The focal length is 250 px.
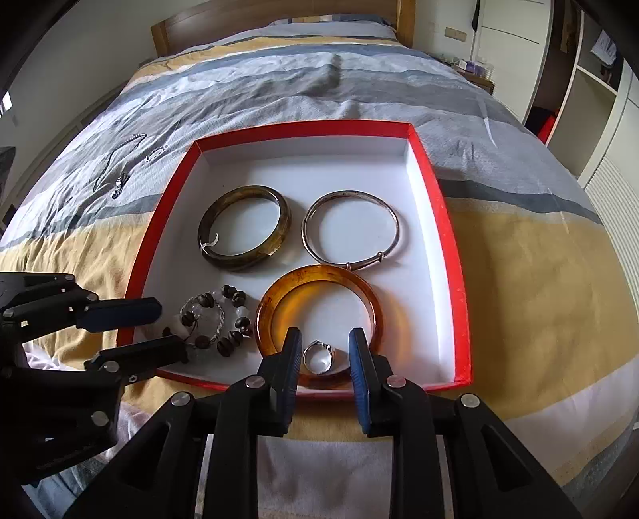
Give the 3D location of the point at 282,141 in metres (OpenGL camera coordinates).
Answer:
(-0.039, 0.120, -0.203)

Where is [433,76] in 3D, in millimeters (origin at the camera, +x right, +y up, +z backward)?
(251, 454, -395)

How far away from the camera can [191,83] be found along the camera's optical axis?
1.656ft

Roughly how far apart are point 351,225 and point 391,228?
0.030 m

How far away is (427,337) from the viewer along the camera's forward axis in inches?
5.44

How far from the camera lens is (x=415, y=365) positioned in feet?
0.429

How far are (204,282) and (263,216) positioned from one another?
0.227ft

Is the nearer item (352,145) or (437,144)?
(352,145)

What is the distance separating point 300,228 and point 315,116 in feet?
0.588

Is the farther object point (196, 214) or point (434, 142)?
point (434, 142)

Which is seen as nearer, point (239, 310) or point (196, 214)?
point (239, 310)

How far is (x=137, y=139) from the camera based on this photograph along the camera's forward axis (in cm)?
31.7

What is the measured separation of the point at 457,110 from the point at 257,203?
340 mm

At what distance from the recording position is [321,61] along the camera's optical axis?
46.7 centimetres

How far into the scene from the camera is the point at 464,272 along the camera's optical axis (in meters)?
0.151

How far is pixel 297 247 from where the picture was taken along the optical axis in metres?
0.173

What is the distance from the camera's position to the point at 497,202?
0.593ft
